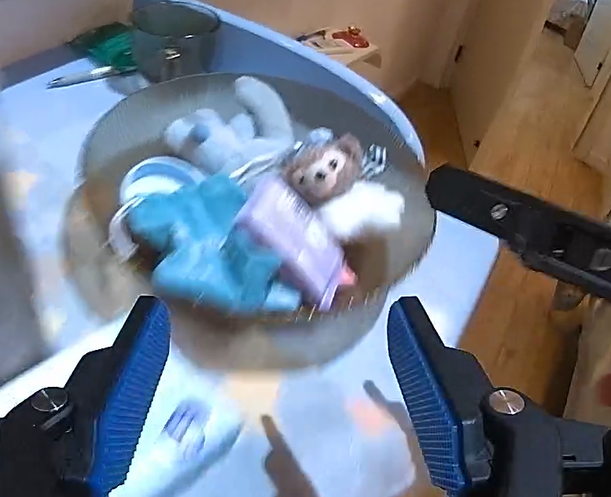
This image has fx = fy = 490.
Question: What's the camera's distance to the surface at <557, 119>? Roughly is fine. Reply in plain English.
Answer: The range from the camera to the surface at <557, 119> is 2.7 meters.

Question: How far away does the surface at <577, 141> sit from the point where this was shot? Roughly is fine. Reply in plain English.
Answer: The surface at <577, 141> appears at a camera distance of 2.4 meters.

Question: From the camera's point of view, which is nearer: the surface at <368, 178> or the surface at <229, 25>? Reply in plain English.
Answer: Between the surface at <229, 25> and the surface at <368, 178>, the nearer to the camera turns out to be the surface at <368, 178>.

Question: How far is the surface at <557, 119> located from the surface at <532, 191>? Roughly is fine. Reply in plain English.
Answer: Measured point to point, the surface at <557, 119> and the surface at <532, 191> are 1.0 meters apart.

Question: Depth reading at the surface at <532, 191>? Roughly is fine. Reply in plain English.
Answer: From the viewpoint of this photo, the surface at <532, 191> is 2.0 meters away.

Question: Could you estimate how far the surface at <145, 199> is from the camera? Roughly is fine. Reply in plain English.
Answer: The distance from the camera to the surface at <145, 199> is 0.3 meters.

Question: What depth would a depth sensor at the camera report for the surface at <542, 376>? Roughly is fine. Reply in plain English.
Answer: From the lens, the surface at <542, 376> is about 1.3 meters away.

